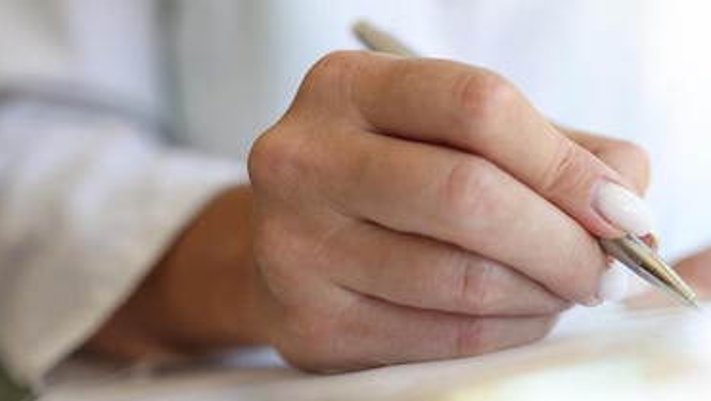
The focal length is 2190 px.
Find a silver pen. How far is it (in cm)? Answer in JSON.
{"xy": [614, 248], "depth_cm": 57.0}
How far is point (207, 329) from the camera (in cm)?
71.4
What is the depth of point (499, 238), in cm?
55.7
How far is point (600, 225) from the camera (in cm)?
56.4
